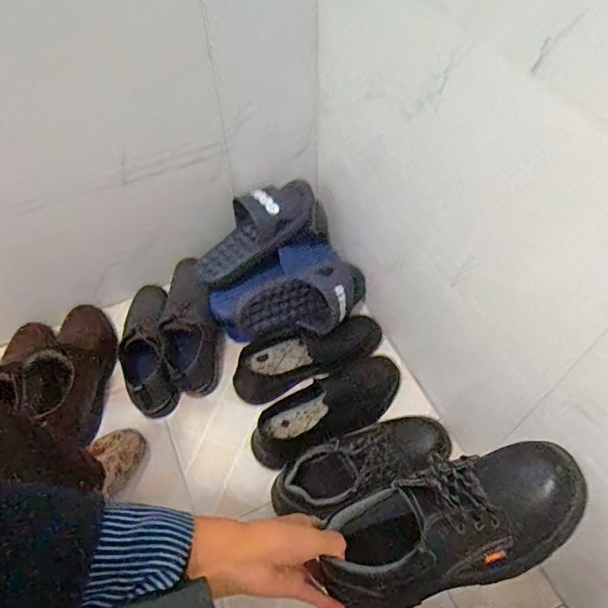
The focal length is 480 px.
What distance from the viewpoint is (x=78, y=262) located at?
905 mm

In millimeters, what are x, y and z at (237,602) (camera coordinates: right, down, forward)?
(-95, 424, 683)

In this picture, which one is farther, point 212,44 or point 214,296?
point 214,296

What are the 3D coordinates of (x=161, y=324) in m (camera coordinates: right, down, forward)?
(-0.248, 0.035, 0.837)

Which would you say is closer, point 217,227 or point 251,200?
point 251,200

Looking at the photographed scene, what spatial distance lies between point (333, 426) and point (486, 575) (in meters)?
0.352

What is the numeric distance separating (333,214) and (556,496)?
1.969 ft

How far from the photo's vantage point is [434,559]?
0.461 m

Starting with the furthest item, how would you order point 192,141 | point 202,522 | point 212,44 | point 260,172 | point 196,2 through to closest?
point 260,172
point 192,141
point 212,44
point 196,2
point 202,522

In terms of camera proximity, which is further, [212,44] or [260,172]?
[260,172]

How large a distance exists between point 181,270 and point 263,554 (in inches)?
24.79

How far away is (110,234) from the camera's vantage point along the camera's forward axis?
885 mm

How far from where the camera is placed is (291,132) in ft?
2.818

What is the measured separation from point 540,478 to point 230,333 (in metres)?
0.512

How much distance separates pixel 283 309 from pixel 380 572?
0.456m

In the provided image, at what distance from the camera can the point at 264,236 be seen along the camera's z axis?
0.850 metres

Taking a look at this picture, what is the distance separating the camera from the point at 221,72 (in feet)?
2.386

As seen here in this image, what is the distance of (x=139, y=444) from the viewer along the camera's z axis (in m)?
0.787

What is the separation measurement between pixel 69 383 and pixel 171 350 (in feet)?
0.564

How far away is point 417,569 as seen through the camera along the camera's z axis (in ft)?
1.524

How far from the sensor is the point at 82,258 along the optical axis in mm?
904

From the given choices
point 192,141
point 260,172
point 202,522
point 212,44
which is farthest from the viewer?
point 260,172

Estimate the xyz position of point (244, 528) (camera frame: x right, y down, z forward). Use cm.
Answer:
(-5.3, 19.9, 42.6)
